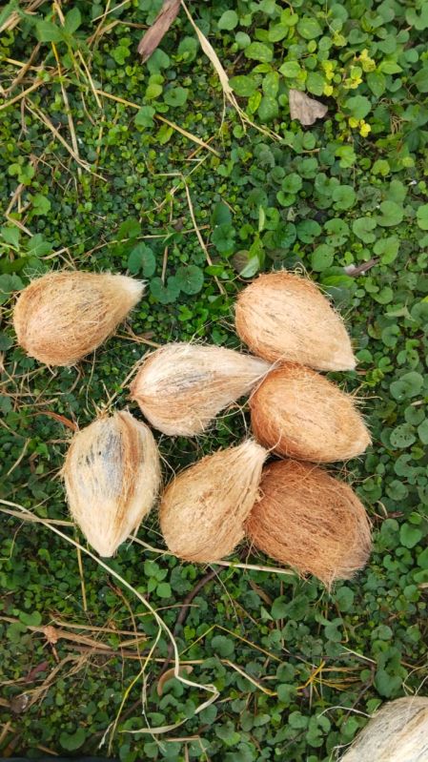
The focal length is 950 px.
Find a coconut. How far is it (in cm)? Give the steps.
Position in the image: (111, 479)
Endpoints: (101, 555), (120, 412)
Size in pixels = √((120 - 101)² + (555 - 412)²) = 144 px
Physical size ≈ 15.5 cm
Depth = focal length · physical size / size in pixels = 950 · 15.5 / 144 = 102.3 cm
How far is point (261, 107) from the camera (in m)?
1.102
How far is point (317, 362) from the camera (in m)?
1.043
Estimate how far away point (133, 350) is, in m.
1.111
